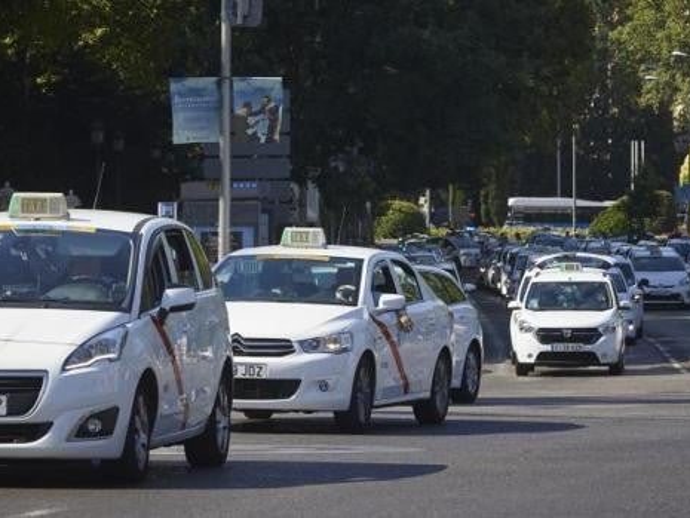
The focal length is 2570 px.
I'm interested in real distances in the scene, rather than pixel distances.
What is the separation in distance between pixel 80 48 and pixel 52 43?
20.9ft

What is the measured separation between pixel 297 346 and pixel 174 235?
4.20 metres

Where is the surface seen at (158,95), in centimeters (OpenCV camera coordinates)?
(-477, -416, 6542)

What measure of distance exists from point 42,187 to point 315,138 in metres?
7.01

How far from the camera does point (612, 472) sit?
54.8 ft

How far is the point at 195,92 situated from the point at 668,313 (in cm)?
2933

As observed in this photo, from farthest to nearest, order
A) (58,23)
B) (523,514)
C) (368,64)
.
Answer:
1. (368,64)
2. (58,23)
3. (523,514)

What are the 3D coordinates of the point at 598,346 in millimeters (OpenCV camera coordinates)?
(3852, 1329, 38981)

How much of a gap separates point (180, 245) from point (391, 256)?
21.8 feet

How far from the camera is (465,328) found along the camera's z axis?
27598 millimetres

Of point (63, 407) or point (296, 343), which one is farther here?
point (296, 343)

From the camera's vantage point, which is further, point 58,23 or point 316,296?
point 58,23

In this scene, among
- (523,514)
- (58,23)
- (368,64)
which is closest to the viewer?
(523,514)

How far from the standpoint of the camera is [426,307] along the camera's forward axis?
23549mm

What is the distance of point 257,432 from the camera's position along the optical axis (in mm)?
21357

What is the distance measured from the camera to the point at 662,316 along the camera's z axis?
6127cm

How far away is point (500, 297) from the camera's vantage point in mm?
77765

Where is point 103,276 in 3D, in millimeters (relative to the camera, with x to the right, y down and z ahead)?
(-1466, 108, 15550)

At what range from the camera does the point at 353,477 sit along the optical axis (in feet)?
53.0

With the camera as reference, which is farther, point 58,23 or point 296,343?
point 58,23

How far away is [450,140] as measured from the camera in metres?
64.3

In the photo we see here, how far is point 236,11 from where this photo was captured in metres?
35.5

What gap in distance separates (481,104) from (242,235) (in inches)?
773
